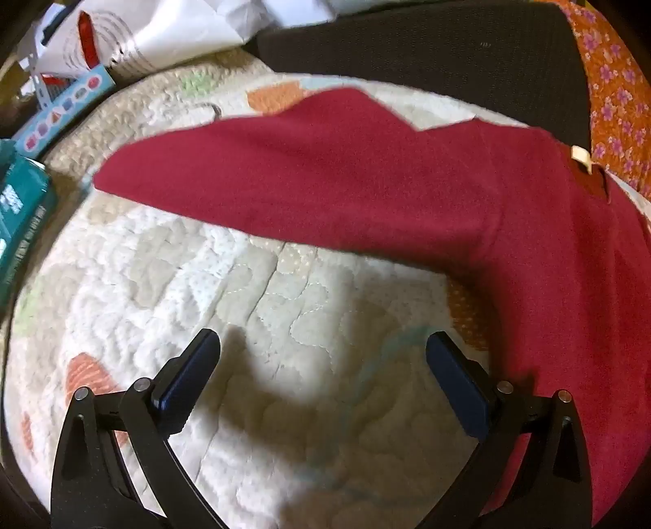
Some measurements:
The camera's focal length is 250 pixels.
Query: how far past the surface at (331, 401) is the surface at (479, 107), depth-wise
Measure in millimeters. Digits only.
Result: 147
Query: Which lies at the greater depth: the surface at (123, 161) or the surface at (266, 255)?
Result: surface at (123, 161)
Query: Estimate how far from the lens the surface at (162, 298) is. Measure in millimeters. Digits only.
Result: 127
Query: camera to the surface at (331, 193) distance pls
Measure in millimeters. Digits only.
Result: 142
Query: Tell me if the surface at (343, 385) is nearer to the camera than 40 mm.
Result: Nope.
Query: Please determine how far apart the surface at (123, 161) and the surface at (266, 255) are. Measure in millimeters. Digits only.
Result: 229
